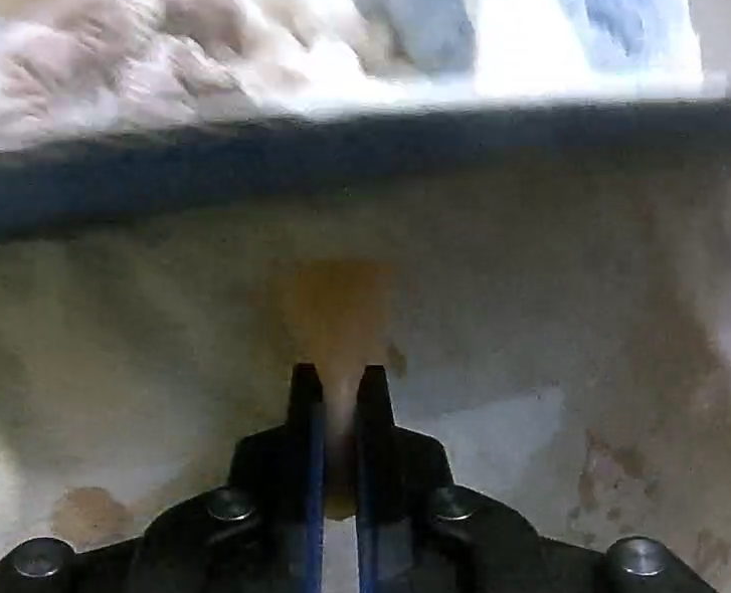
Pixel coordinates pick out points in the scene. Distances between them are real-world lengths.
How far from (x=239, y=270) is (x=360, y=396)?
5.3cm

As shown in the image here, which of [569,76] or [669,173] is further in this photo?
[669,173]

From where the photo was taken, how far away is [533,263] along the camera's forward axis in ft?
0.546

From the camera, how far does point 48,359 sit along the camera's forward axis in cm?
13.9

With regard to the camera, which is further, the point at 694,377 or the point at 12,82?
the point at 694,377

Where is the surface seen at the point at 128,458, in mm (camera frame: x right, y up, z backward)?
(-56, -40, -138)

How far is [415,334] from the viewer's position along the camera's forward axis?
156mm

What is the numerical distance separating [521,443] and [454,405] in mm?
21

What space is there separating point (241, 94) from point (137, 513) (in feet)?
0.338

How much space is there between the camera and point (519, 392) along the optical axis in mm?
158

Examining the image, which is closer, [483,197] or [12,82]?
[12,82]

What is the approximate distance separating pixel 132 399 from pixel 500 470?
0.093 meters

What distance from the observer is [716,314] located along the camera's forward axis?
0.574ft

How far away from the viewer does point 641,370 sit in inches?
6.53

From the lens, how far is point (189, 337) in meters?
0.146

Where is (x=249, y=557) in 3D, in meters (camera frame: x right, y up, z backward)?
(-0.015, -0.036, -0.078)

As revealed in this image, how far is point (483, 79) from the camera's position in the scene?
0.128 m

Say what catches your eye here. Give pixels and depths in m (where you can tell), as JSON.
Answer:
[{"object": "printed bedsheet", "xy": [595, 339], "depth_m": 0.165}, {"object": "blue cardboard box", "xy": [237, 184]}]
